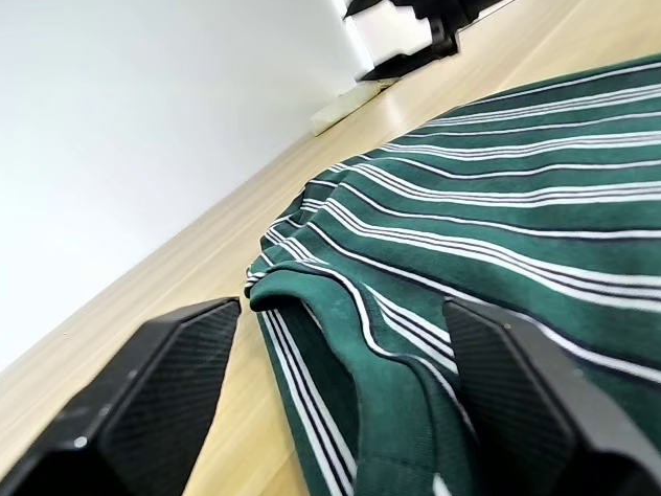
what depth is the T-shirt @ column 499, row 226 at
~150mm

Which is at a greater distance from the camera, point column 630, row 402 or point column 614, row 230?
point column 614, row 230

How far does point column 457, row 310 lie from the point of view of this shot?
~83mm

